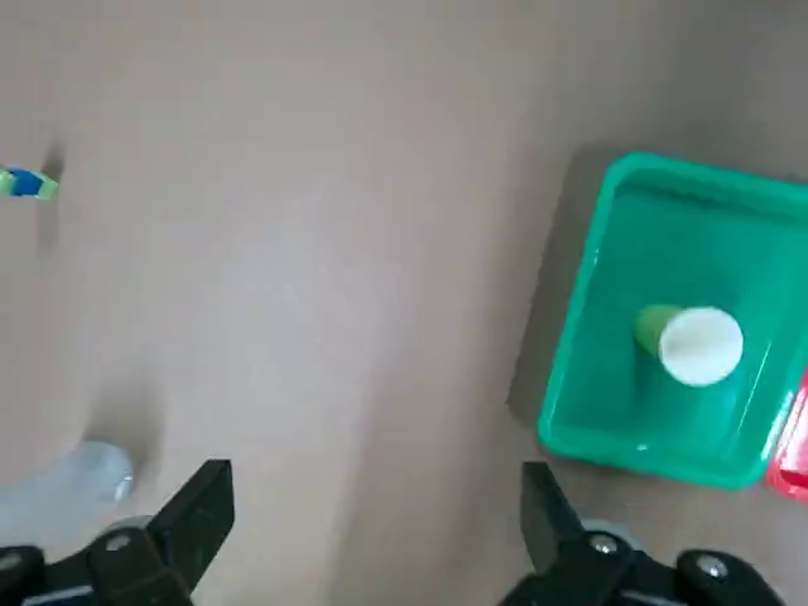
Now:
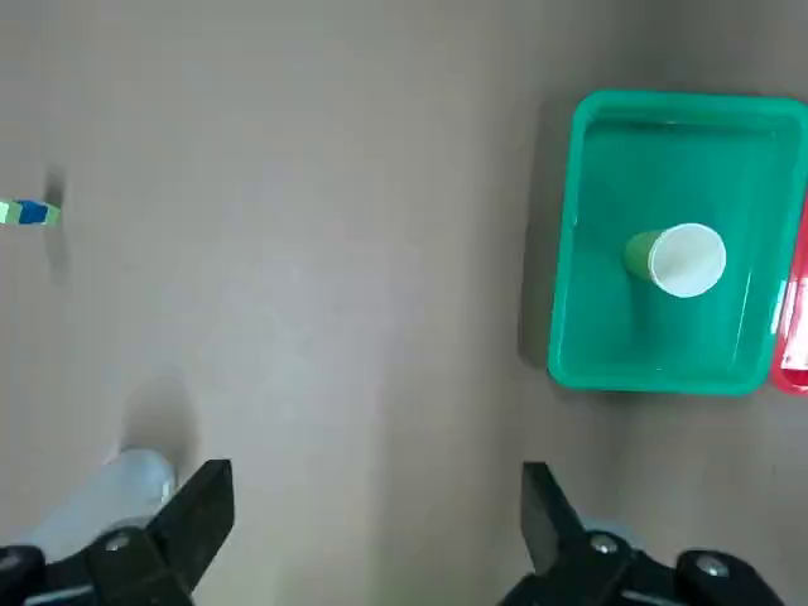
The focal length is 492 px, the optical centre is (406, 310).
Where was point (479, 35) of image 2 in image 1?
[520, 74]
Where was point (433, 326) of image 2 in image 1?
[424, 366]
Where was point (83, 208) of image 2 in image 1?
[81, 186]
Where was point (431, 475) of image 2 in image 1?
[397, 517]
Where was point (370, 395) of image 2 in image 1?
[347, 426]
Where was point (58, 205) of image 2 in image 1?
[57, 178]
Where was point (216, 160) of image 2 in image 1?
[226, 159]
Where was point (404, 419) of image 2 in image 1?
[379, 456]
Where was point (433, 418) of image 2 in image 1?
[409, 459]
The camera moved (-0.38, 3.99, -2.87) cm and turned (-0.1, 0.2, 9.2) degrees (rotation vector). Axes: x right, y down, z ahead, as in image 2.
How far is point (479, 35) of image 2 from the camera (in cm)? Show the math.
Same point in image 1: (520, 74)
Lens distortion: small
Corrected for the turn = (520, 74) rotated by (0.1, -0.2, -9.2) degrees = (479, 58)
Parallax in y = 58 - 35 = 23 px
Pixels from centre = 58 - 310 = -252 px
Depth = (focal length · move down - pixels from centre · move ahead) / parallax = (492 · 3.99 - (-252) · (-2.87)) / 23 = (1963.08 - 723.24) / 23 = 1239.84 / 23 = 53.9 cm
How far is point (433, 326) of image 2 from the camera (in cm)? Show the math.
Same point in image 1: (424, 366)
Lens distortion: small
Corrected for the turn = (424, 366) rotated by (0.1, -0.2, -9.2) degrees = (431, 362)
Parallax in y = 362 - 326 = 36 px
Pixels from centre = 362 - 310 = 52 px
Depth = (focal length · move down - pixels from centre · move ahead) / parallax = (492 · 3.99 - 52 · (-2.87)) / 36 = (1963.08 - (-149.24)) / 36 = 2112.32 / 36 = 58.7 cm
